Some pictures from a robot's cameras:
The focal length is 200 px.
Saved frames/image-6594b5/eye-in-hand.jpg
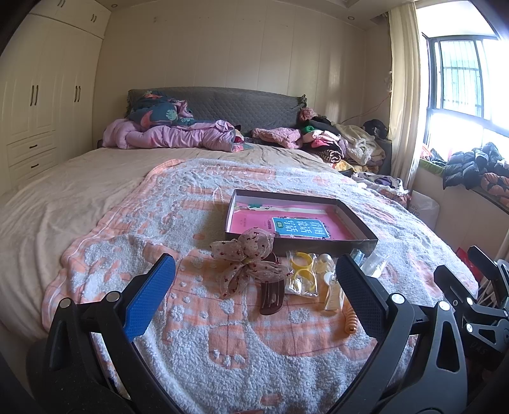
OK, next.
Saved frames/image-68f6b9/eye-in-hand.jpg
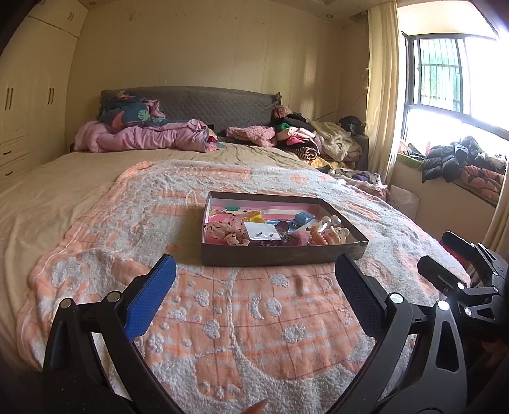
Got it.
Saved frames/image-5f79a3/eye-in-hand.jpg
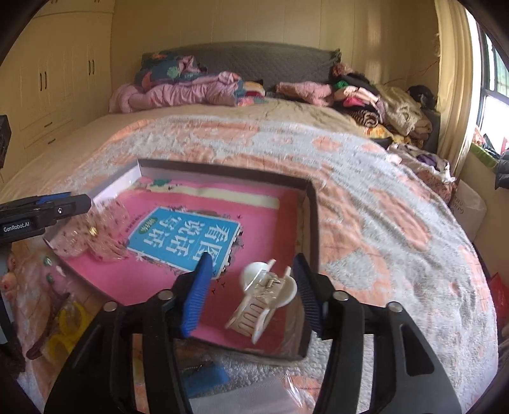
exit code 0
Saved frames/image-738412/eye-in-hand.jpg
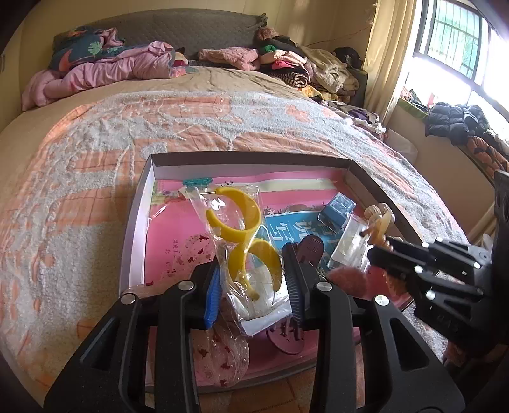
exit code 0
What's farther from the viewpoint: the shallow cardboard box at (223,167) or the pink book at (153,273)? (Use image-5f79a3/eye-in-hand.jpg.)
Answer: shallow cardboard box
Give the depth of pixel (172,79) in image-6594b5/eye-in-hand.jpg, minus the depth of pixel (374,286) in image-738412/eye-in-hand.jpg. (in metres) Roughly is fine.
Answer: 1.8
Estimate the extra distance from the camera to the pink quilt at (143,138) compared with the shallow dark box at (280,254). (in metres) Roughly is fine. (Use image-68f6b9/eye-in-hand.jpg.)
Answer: 0.9
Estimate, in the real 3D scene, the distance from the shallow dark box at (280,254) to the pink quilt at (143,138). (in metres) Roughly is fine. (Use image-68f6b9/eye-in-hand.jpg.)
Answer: 1.4
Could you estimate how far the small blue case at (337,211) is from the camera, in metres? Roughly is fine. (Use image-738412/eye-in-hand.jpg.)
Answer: 0.2
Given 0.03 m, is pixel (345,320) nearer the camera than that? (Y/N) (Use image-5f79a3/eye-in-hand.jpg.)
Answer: N
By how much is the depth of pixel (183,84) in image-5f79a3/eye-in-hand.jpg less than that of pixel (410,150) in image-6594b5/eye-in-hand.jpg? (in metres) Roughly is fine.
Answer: 0.3
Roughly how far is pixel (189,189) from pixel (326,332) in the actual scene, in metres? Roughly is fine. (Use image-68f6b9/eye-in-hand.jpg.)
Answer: 0.5
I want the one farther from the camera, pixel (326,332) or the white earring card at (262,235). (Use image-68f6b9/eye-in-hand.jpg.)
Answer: white earring card at (262,235)
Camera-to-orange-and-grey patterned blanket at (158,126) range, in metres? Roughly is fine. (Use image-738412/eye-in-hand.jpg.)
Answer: 0.3
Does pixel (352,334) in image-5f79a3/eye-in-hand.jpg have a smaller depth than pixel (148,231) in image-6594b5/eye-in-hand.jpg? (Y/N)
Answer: Y
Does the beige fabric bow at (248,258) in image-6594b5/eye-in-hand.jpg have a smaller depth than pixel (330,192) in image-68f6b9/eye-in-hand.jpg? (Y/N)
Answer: Y
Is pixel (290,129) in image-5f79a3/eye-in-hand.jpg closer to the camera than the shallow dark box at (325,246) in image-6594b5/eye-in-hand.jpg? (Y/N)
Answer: N
